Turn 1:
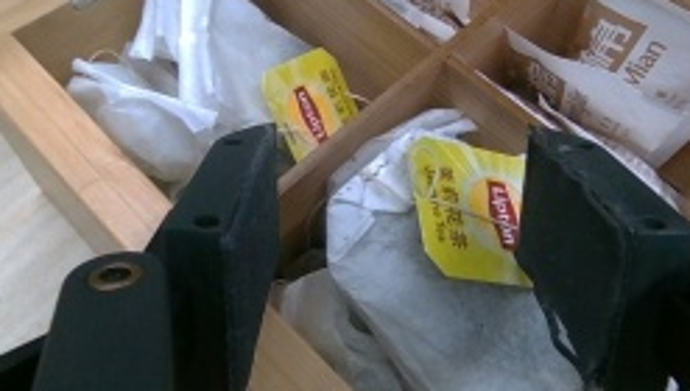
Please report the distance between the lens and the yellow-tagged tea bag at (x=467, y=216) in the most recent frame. 112 mm
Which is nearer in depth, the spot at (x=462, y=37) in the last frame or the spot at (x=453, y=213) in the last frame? the spot at (x=453, y=213) in the last frame
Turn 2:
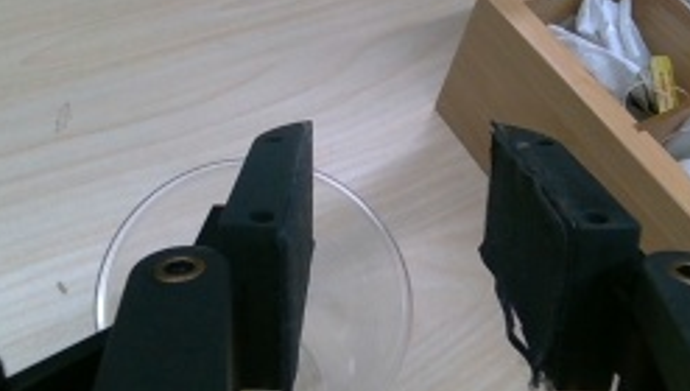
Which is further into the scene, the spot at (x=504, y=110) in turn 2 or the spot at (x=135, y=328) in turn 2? the spot at (x=504, y=110) in turn 2
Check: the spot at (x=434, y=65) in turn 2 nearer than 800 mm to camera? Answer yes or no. yes
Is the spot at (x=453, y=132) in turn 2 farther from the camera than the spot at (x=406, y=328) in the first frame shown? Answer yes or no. yes
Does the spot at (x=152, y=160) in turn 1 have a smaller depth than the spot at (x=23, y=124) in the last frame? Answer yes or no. yes
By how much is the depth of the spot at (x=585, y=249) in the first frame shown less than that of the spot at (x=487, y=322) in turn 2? 166 mm
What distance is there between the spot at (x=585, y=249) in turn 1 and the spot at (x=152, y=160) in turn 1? 87 mm
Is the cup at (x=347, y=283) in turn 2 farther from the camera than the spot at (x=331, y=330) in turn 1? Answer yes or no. yes
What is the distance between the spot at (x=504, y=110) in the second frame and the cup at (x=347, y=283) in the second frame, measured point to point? 97 mm
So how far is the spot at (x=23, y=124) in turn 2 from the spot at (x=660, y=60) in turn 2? 273 mm
